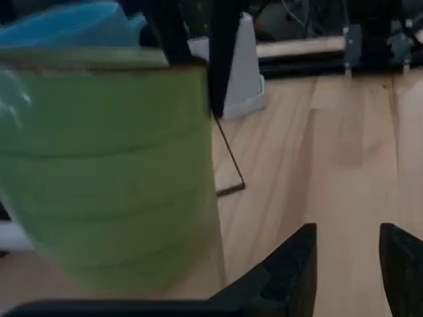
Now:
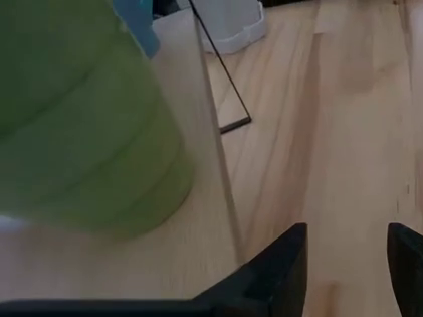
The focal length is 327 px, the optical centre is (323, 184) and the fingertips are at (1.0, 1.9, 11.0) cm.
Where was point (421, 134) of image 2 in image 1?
[406, 211]
